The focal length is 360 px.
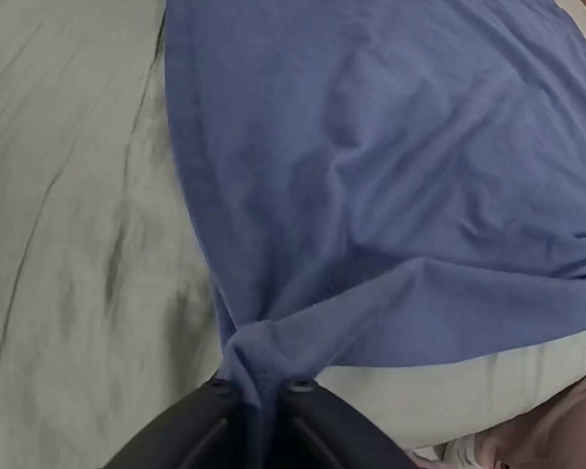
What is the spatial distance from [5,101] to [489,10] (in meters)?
0.511

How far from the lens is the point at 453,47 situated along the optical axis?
0.928ft

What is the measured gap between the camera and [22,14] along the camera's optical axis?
0.679 feet

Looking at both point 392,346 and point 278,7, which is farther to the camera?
point 278,7

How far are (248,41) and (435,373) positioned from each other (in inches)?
9.60

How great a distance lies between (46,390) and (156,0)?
28.5 centimetres

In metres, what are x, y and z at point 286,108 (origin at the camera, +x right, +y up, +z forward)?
(-0.003, 0.078, 0.211)

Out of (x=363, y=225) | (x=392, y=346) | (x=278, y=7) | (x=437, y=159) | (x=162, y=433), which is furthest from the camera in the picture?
(x=278, y=7)

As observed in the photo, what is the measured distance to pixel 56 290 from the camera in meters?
0.146

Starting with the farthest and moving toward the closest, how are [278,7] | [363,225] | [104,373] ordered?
[278,7]
[363,225]
[104,373]

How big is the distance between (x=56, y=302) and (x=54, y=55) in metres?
0.181

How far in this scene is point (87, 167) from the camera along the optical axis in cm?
17.2

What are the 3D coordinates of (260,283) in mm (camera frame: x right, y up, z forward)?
(-15, -23, 163)

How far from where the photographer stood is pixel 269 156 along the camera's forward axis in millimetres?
194

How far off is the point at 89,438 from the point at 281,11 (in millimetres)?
312

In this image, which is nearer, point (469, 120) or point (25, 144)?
point (25, 144)

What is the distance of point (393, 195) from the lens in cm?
20.2

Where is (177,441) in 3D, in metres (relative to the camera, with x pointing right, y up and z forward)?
(-0.024, -0.045, 0.067)

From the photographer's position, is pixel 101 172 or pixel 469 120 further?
pixel 469 120

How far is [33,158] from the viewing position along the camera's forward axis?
16.7 centimetres

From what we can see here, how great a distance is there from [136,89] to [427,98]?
8.06 inches

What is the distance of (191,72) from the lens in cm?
21.0

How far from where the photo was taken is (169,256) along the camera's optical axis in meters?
0.165
